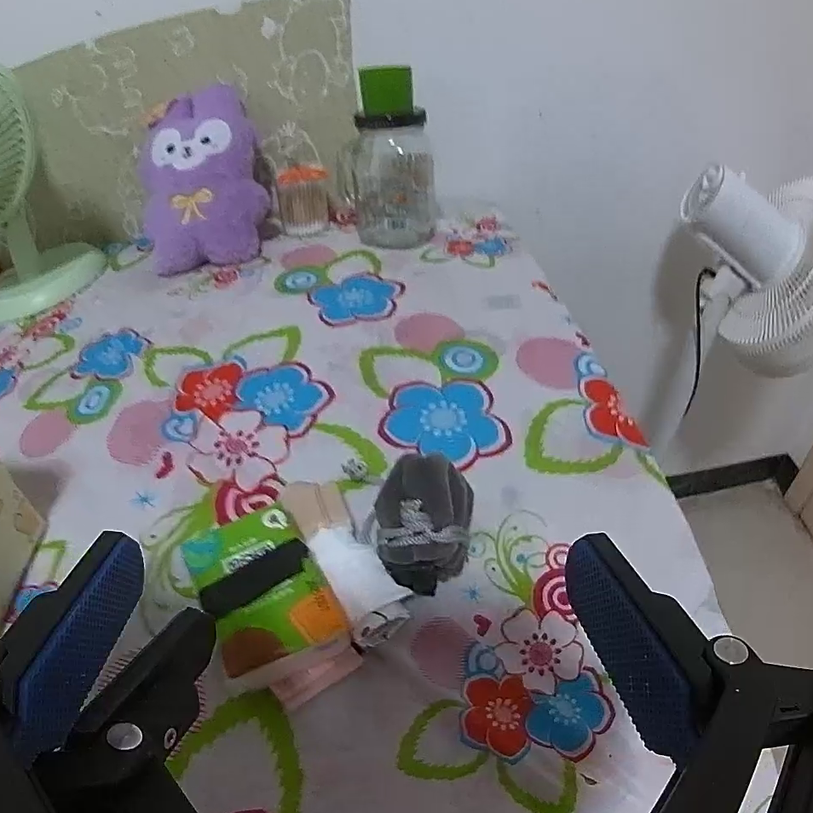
[request] Would the left-right distance between the grey drawstring pouch and the purple plush toy start shrinking if the grey drawstring pouch rolled toward the right of the picture?
[reply] no
[request] Which way, left or right in the camera's view, would the white floor fan move if kicked on the side turned away from the green lid?
[reply] left
[request] If this photo were converted to a disparity image with closer points shown lighter, which would be lighter, the purple plush toy or the grey drawstring pouch?
[reply] the grey drawstring pouch
[request] In a camera frame with z pointing forward, is the z-offset from the white floor fan to the grey drawstring pouch positive or negative?
[reply] negative
[request] If the photo were a map with north at the top, would the green lid be north of the grey drawstring pouch?
[reply] yes
[request] In a Cartesian frame with y pointing up over the image, would subtracting the y of the green lid from the y of the white floor fan give a negative or positive number?
[reply] negative
